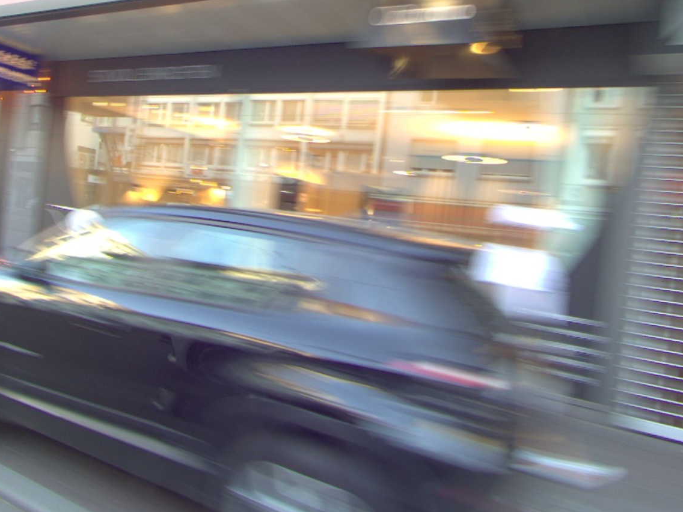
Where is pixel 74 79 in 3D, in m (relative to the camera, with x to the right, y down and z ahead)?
(-4.13, -2.63, 8.81)

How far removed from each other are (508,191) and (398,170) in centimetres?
429

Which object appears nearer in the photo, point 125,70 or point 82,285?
point 82,285

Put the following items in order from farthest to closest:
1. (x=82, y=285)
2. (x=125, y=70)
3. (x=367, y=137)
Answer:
1. (x=367, y=137)
2. (x=125, y=70)
3. (x=82, y=285)

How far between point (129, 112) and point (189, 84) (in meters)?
3.14

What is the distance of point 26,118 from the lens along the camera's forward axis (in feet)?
30.5

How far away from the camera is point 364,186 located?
18.3 metres

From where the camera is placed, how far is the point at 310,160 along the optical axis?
14.5m

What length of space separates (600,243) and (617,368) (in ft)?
3.48

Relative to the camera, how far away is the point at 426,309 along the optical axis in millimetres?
2240

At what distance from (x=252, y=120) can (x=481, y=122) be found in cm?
308

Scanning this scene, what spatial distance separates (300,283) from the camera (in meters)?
2.50

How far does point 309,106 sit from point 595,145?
3559 mm

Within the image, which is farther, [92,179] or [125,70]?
[92,179]

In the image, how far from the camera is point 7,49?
8.06m

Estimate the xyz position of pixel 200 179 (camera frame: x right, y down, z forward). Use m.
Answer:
(-3.07, -1.60, 12.64)

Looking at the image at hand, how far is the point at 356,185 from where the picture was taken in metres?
18.4

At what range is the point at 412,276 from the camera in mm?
2386

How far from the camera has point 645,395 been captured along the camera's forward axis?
553cm

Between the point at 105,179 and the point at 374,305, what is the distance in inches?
367

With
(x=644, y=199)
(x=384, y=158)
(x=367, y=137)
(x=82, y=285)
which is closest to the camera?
(x=82, y=285)

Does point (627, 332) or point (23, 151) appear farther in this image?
point (23, 151)

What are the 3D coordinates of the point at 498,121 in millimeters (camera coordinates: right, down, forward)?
(2024, -1684, 7855)
